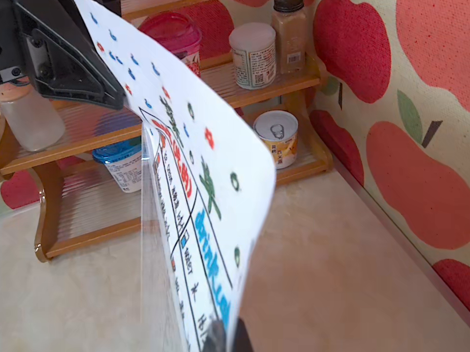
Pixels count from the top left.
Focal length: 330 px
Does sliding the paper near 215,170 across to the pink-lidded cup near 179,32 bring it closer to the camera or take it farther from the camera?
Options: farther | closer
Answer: farther
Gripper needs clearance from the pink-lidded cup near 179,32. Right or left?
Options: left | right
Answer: right
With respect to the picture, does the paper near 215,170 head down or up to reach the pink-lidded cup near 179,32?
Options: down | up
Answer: up
